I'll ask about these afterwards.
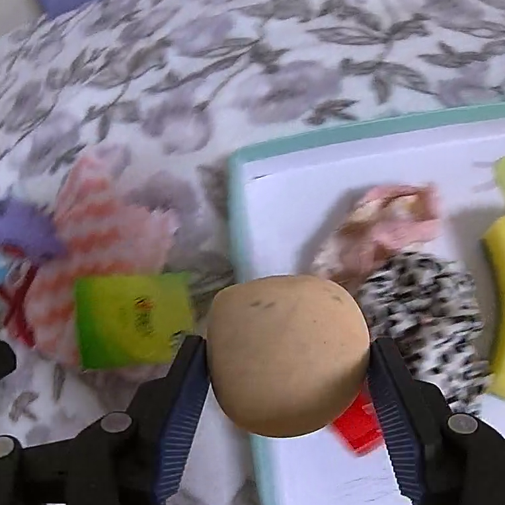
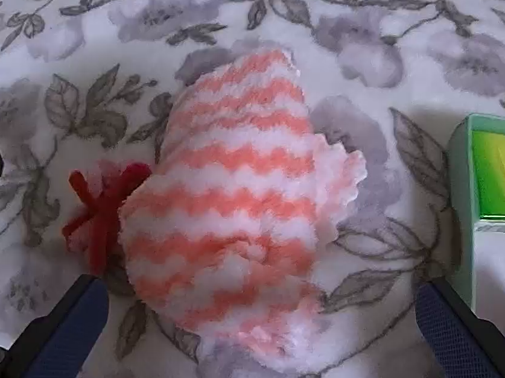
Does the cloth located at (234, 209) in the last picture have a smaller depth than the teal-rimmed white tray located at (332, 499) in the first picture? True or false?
true
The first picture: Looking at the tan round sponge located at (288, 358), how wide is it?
about 45 mm
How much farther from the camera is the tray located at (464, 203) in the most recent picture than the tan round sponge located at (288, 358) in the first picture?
42 mm
